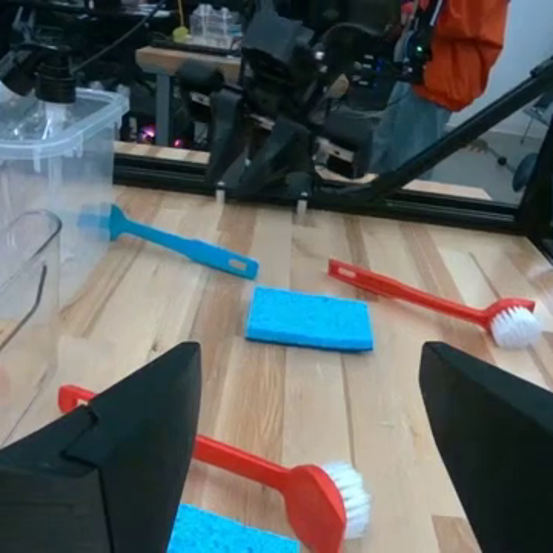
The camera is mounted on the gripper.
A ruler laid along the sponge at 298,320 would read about 10 cm.
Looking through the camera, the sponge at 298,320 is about 41 cm away.
